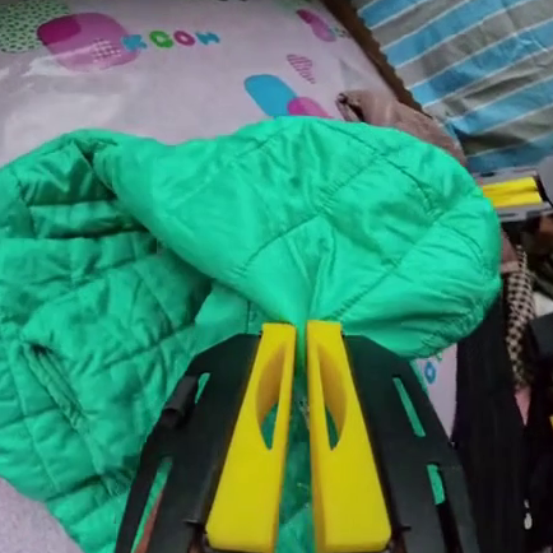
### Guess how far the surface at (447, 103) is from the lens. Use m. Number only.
0.79

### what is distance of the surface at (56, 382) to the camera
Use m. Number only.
0.18

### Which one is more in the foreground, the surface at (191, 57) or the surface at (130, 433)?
surface at (130, 433)

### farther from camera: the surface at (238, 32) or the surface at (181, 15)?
surface at (238, 32)

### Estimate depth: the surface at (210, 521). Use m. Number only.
0.06

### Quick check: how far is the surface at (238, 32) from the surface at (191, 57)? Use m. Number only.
0.15

